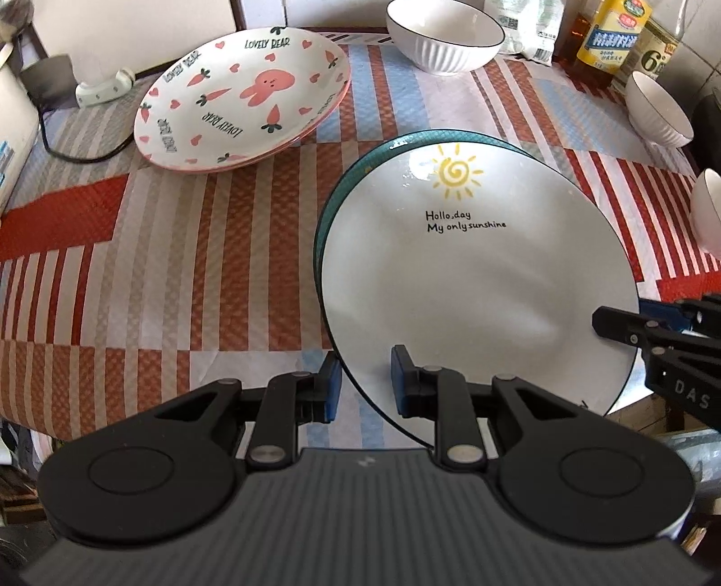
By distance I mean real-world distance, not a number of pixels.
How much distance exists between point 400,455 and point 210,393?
0.056 m

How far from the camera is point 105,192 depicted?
9.38 inches

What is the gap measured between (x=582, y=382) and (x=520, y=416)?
4.81 inches

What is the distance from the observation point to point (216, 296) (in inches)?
8.34

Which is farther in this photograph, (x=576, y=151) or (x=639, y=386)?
(x=576, y=151)

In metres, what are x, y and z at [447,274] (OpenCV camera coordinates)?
(0.052, -0.003, 0.204)

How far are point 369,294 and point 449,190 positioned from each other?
90mm

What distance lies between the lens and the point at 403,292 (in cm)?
19.5

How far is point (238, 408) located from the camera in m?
0.086

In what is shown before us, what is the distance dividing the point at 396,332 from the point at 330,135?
17.2 cm

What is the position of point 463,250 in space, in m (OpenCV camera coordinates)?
(0.064, -0.018, 0.208)

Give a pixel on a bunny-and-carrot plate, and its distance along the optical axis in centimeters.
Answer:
(243, 95), 26.8 centimeters

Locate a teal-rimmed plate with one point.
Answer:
(361, 166)

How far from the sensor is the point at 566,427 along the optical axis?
0.205ft

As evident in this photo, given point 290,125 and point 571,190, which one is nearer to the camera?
point 571,190

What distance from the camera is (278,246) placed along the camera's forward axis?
225mm

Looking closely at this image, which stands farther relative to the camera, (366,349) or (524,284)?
(524,284)

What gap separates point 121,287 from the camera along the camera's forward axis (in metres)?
0.211

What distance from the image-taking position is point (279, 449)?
0.203 ft
